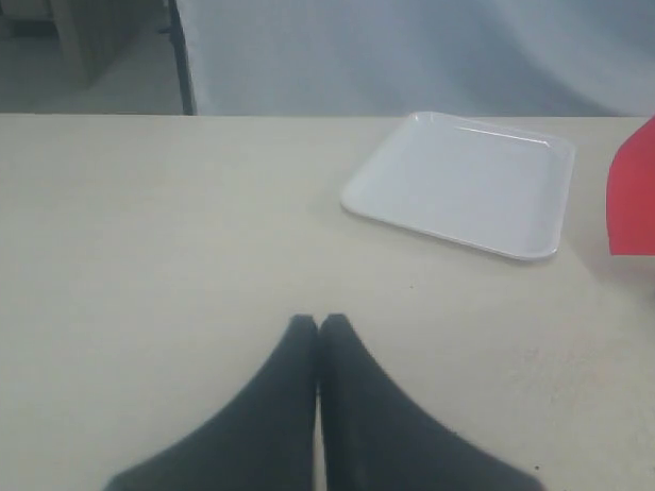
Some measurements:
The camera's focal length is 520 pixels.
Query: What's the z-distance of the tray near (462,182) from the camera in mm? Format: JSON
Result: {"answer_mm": 530}
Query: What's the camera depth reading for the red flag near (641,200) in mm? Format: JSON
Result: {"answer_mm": 385}
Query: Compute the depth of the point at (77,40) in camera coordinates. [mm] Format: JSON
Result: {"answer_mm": 2336}
